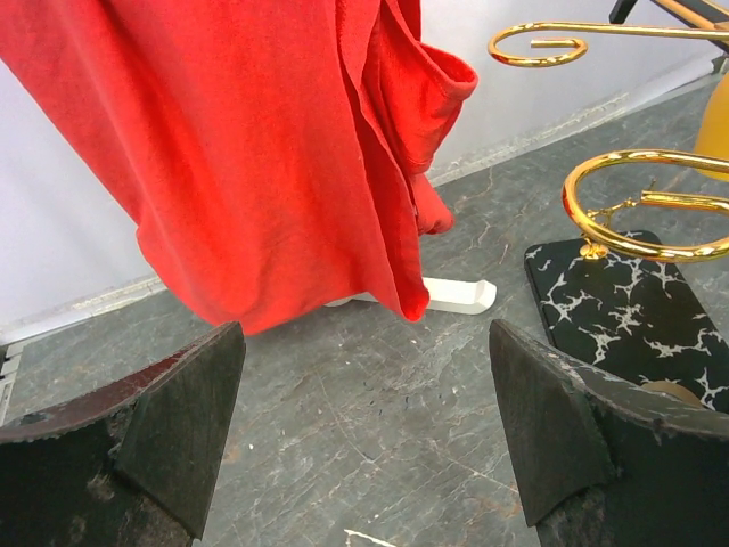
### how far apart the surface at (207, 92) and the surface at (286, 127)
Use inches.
2.0 inches.

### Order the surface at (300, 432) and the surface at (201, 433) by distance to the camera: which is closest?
The surface at (201, 433).

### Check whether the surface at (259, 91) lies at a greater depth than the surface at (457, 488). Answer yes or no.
No.

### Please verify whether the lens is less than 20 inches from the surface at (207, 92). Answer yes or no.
Yes.

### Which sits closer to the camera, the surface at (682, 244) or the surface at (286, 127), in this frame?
The surface at (286, 127).

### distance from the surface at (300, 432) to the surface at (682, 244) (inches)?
17.8 inches.

